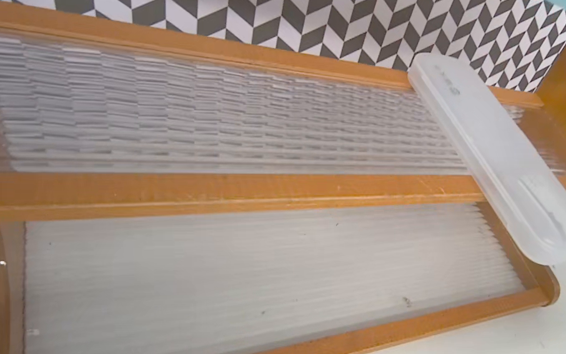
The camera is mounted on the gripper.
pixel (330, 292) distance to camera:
0.39 meters.
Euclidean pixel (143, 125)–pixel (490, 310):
0.34 meters.
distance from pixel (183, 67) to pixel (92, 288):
0.17 meters.
